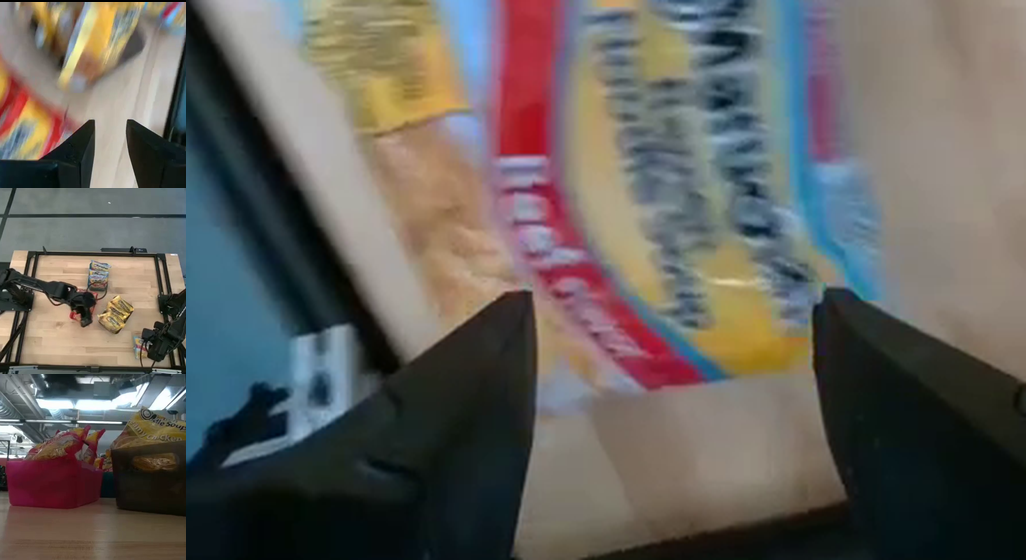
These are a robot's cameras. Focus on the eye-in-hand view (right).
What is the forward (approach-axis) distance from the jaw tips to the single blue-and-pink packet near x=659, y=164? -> 4.9 centimeters from the fingertips.
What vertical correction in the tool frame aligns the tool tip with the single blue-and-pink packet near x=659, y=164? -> Nudge it 0.9 centimeters up.
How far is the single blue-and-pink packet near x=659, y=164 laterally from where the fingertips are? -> For the single blue-and-pink packet near x=659, y=164: 0.3 centimeters to the left.
